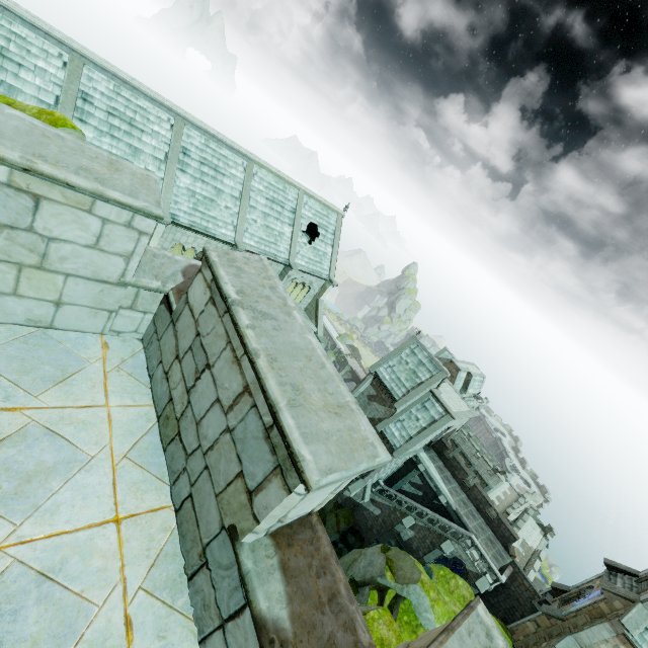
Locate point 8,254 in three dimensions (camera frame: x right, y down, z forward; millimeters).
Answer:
(-2669, -587, 2742)

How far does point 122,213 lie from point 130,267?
594 mm

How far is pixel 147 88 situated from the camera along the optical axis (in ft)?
70.2

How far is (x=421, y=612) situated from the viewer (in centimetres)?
1794

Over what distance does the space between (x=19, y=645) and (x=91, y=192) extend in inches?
120

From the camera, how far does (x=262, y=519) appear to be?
201 centimetres

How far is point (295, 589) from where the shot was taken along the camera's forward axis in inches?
81.2

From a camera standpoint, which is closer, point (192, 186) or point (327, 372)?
point (327, 372)

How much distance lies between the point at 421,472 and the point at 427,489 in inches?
65.3

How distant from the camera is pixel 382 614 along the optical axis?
462 inches

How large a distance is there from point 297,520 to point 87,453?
186 cm

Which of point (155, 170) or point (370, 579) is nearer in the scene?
point (370, 579)

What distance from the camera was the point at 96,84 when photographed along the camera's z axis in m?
19.6

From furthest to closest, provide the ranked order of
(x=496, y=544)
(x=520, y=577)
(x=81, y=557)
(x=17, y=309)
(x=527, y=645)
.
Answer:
(x=496, y=544)
(x=520, y=577)
(x=527, y=645)
(x=17, y=309)
(x=81, y=557)

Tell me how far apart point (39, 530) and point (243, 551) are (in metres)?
1.43

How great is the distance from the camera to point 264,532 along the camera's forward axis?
7.09ft

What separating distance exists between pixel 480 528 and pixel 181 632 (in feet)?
122

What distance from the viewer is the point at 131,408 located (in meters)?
3.25

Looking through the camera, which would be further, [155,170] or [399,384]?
[399,384]

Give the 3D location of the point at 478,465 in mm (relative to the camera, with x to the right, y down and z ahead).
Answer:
(23664, 21647, 49656)

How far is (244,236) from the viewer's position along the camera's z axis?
27422 millimetres

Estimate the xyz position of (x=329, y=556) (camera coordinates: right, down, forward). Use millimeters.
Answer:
(40, 1656, 2309)

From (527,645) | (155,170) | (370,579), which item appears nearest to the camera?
(370,579)
